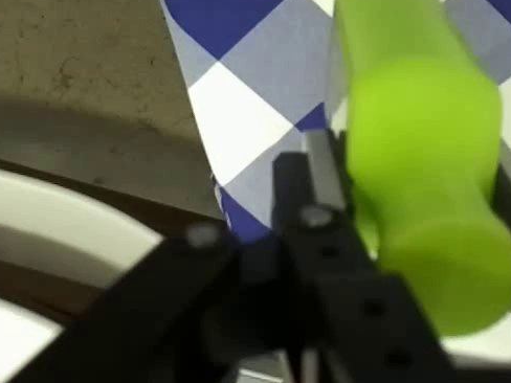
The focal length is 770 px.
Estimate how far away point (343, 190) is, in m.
0.138
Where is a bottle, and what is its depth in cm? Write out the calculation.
Pixel: (423, 121)
Opposite edges: (345, 170), (501, 135)
Size in the image = √((501 − 345)² + (170 − 135)²) = 160 px
Physical size ≈ 3.1 cm
Distance = focal length × physical size ÷ size in the image = 770 × 3.1 ÷ 160 = 14.9 cm
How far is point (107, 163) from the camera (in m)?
1.209
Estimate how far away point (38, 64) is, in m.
1.138
